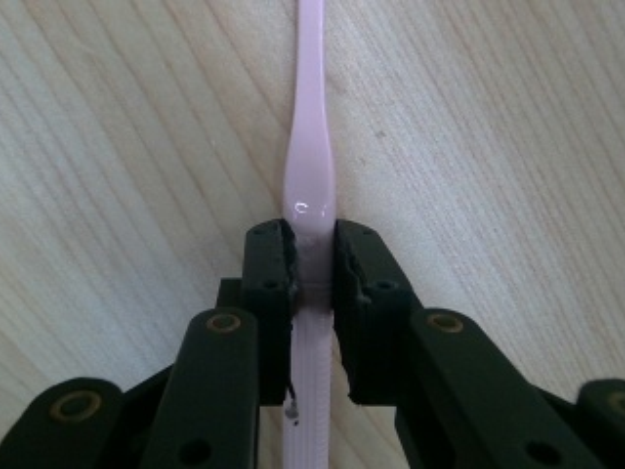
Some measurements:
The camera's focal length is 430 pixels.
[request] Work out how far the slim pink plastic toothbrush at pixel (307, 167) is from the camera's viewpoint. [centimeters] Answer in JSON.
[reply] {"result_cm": 9.3}
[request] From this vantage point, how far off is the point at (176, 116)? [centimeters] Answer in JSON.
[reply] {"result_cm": 10.3}
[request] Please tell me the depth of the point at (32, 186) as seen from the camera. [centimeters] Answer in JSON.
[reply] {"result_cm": 10.4}
